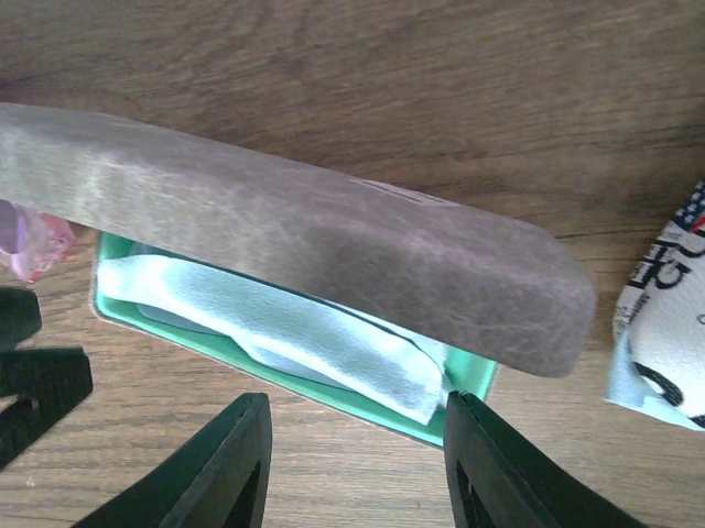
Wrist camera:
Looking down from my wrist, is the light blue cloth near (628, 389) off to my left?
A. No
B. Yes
A
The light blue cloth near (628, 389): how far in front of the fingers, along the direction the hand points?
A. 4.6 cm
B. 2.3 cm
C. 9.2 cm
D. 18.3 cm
B
